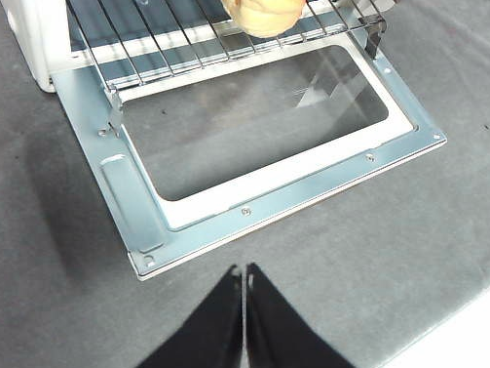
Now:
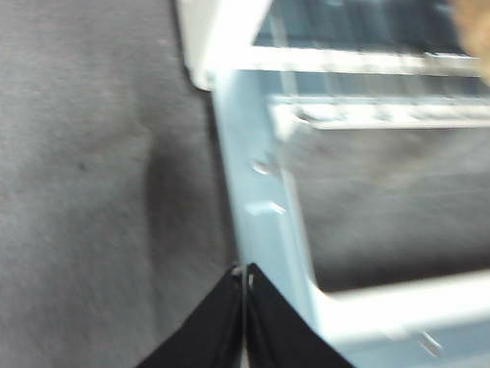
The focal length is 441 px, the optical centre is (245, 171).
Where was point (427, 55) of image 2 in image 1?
[223, 23]
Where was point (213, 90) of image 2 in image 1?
[57, 90]
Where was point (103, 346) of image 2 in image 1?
[27, 284]
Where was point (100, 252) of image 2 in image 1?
[7, 226]
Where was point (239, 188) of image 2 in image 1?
[90, 151]
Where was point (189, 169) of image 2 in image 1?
[61, 153]
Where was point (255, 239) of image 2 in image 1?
[110, 180]
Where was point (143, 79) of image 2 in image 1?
[7, 98]
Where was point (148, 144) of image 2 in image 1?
[24, 144]
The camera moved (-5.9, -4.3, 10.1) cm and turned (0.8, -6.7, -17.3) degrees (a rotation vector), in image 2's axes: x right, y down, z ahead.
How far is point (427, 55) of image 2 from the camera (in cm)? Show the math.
In image 1: (223, 23)
Lens distortion: small
Without the rotation = (223, 23) rotated by (-0.8, 6.7, 17.3) degrees = (318, 37)
Shift in x = 318 - 427 = -109 px
Pixels from centre = 318 - 245 = 73 px
Depth = (focal length × move right - pixels from centre × move ahead) / shift = (441 × (-5.9) - 73 × 10.1) / (-109) = (-2601.9 - 737.3) / (-109) = -3339.2 / (-109) = 30.6 cm
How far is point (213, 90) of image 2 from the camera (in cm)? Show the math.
In image 1: (57, 90)
Lens distortion: small
Without the rotation = (57, 90) rotated by (-0.8, 6.7, 17.3) degrees = (145, 57)
Shift in x = 145 - 213 = -68 px
Pixels from centre = 145 - 245 = -100 px
Depth = (focal length × move right - pixels from centre × move ahead) / shift = (441 × (-5.9) - (-100) × 10.1) / (-68) = (-2601.9 - (-1010)) / (-68) = -1591.9 / (-68) = 23.4 cm
